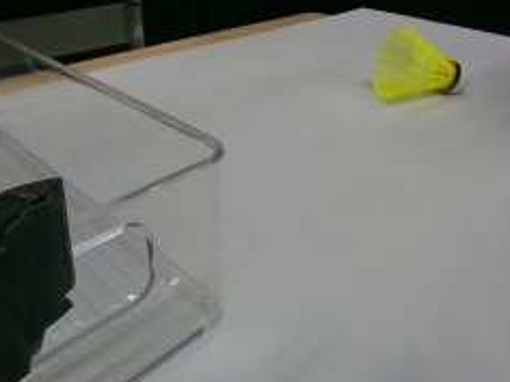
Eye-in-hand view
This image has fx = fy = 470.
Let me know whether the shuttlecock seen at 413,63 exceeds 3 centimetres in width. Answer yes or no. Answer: Yes.
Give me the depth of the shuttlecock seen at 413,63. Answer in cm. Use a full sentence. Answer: The shuttlecock seen at 413,63 appears at a camera distance of 39.1 centimetres.
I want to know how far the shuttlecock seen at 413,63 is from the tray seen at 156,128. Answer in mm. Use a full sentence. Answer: Between the shuttlecock seen at 413,63 and the tray seen at 156,128, the distance is 282 millimetres.
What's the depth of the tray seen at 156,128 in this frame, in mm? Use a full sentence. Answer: The tray seen at 156,128 has a depth from the camera of 179 millimetres.
